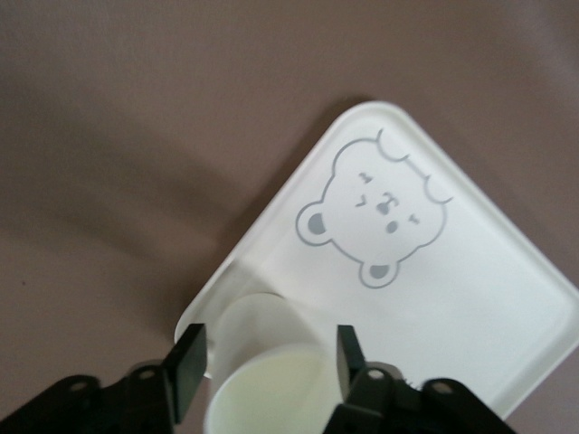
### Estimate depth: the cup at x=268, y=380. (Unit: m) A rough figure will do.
0.17 meters.

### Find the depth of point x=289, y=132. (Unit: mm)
220 millimeters.

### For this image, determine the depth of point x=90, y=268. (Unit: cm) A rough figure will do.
22 centimeters.

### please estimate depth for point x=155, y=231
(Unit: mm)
221 millimeters.

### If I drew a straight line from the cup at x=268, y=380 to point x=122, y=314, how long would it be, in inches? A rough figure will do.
5 inches.

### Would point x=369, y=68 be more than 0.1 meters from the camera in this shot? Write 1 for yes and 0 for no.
1

